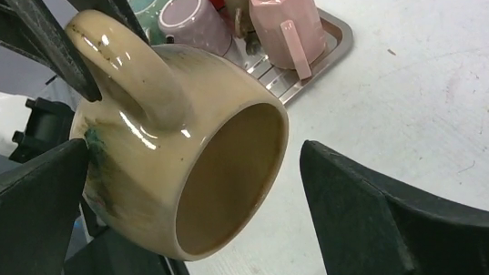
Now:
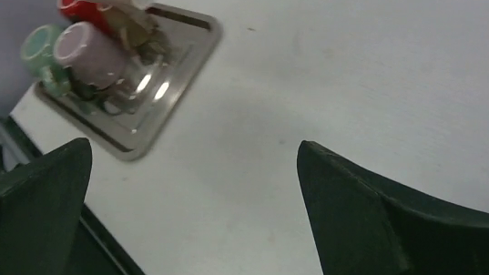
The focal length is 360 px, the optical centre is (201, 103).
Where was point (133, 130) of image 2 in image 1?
hidden
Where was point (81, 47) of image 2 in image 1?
[189, 20]
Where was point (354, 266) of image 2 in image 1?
on the gripper
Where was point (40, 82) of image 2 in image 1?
hidden
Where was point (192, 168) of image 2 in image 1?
[279, 192]
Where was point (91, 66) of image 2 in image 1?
[194, 42]
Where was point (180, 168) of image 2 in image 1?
hidden
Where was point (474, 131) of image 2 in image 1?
out of view
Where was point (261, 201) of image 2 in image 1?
hidden
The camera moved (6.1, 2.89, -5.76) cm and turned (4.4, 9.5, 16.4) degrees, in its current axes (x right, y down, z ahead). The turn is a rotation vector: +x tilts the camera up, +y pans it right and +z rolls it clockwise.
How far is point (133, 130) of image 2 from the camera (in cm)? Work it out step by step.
Same point in image 1: hidden, so can't triangulate
Depth by eye ≈ 53.9 cm
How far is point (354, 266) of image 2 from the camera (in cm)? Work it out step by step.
Same point in image 1: it moves with the camera, so can't triangulate
Depth by eye ≈ 9.6 cm
